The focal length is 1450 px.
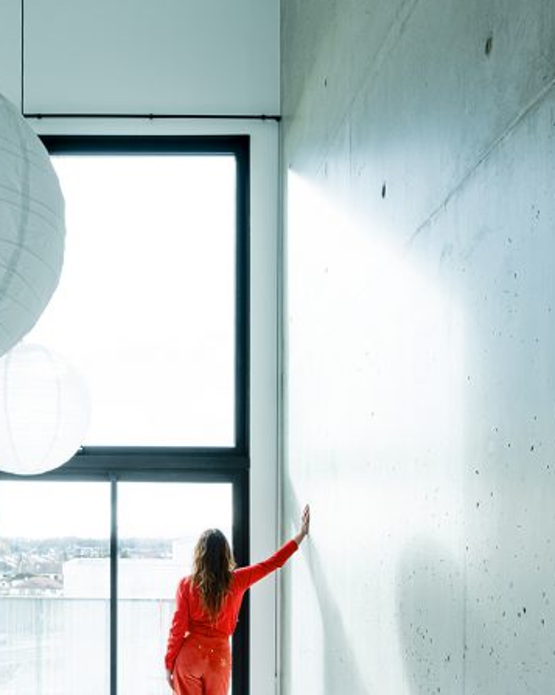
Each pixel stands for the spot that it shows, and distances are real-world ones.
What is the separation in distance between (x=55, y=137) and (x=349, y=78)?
2651mm

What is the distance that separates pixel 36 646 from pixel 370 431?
3.23m

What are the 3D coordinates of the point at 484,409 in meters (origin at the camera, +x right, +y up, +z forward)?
(0.43, -0.13, 3.05)

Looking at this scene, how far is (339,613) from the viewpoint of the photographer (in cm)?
510

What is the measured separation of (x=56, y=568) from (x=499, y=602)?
444 centimetres

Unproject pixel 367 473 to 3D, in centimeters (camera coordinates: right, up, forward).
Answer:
(28, -39, 451)

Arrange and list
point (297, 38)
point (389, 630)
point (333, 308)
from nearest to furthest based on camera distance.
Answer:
point (389, 630) < point (333, 308) < point (297, 38)

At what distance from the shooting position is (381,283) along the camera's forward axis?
4.26m

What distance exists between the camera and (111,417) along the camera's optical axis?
7112 mm

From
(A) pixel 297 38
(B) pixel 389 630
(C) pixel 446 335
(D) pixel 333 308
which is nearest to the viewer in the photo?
(C) pixel 446 335

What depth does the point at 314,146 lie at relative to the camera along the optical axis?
5.85 m

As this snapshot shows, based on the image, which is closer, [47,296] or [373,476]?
[47,296]

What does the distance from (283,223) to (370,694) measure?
3.08 m

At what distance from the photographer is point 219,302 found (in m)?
7.22

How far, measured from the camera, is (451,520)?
3.35 metres

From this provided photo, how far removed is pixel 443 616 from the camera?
343 centimetres

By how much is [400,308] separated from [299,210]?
8.19 feet

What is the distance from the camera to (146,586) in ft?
23.2

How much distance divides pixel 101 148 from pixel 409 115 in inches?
142

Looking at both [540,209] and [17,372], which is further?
[17,372]

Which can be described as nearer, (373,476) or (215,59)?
(373,476)

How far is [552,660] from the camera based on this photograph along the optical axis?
257 centimetres

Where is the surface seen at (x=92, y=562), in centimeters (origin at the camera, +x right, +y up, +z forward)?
(-90, -104, 706)
